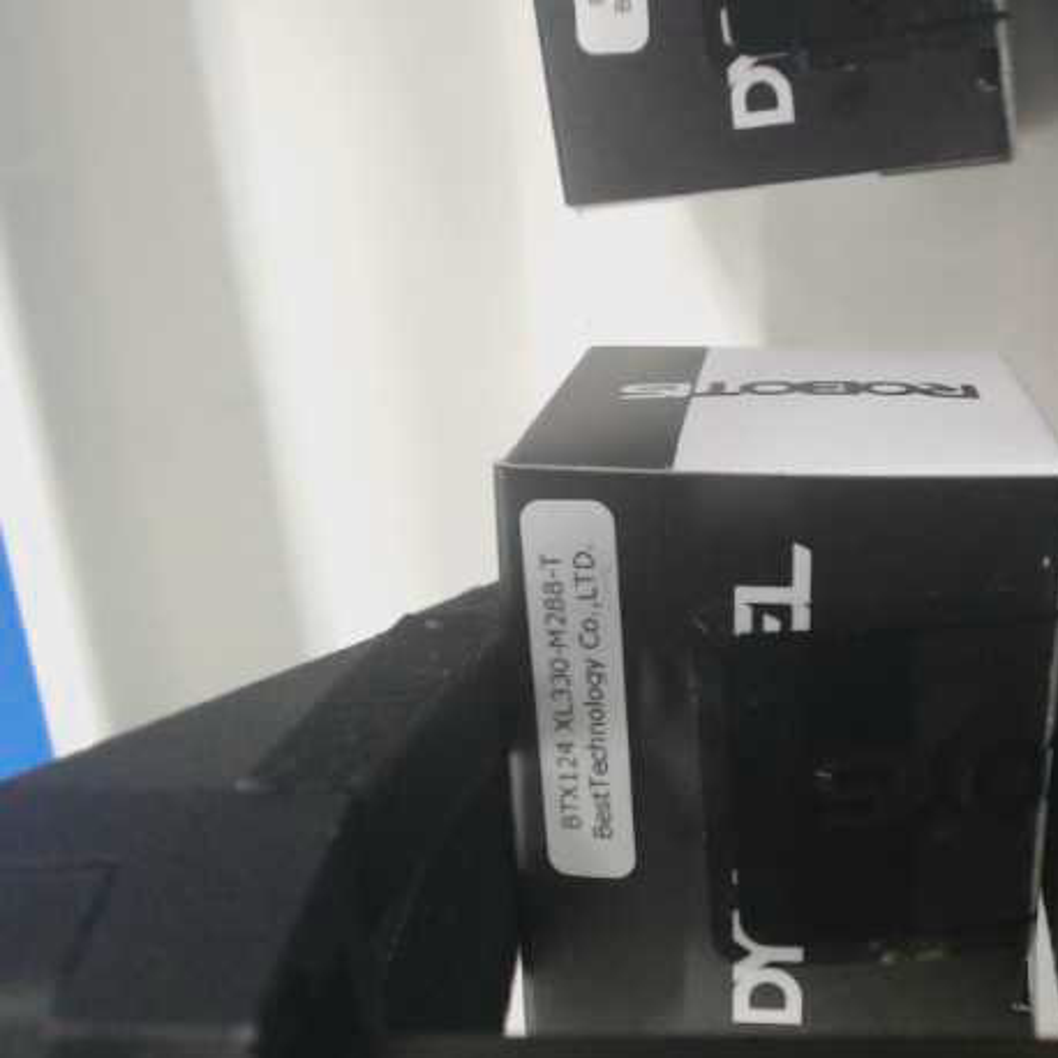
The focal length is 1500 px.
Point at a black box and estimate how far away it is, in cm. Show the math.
Pixel: (788, 564)
Edge pixels: (530, 690), (1055, 693)
Size in pixels = sqrt((1055 - 530)**2 + (693 - 690)**2) = 525 px
Actual size ~ 4.3 cm
Depth = focal length * actual size / size in pixels = 1500 * 4.3 / 525 = 12.3 cm
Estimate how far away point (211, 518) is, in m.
0.235
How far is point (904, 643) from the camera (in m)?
0.120
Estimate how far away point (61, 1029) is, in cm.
7.6
